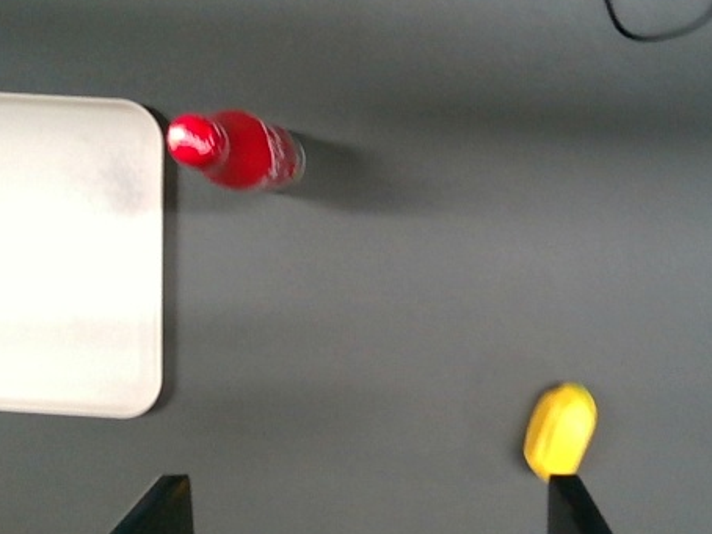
**Question:** What's the distance from the claw tips to the bottle?
**Answer:** 25.2 centimeters

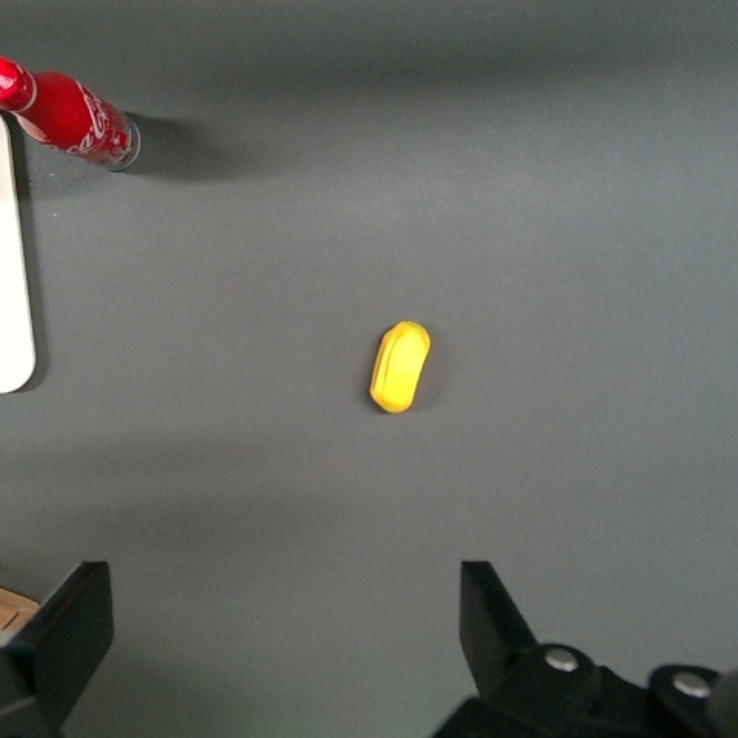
**Question:** What's the distance from the claw tips to the bottle?
**Answer:** 36.6 centimeters

